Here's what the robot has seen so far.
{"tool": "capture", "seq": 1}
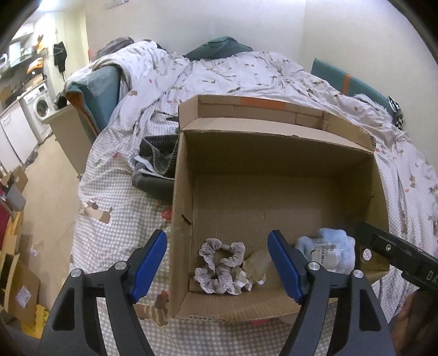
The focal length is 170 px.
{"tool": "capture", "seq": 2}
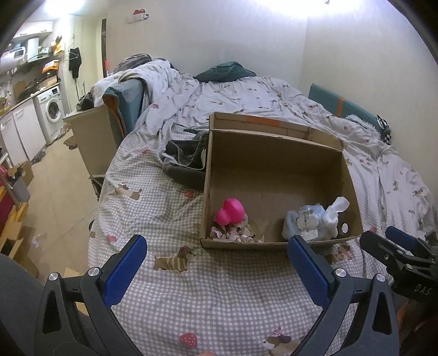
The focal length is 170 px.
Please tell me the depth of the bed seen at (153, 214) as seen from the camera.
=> about 320 mm
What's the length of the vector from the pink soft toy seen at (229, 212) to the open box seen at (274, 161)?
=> about 154 mm
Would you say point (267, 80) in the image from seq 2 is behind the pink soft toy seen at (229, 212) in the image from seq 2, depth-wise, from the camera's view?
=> yes
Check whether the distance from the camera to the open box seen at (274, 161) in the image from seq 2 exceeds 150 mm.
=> yes
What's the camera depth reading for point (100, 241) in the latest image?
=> about 262 mm
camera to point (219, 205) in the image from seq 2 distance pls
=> about 329 mm
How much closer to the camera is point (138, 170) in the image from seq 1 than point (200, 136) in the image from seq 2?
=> 244 mm
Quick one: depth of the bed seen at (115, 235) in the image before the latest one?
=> about 237 mm
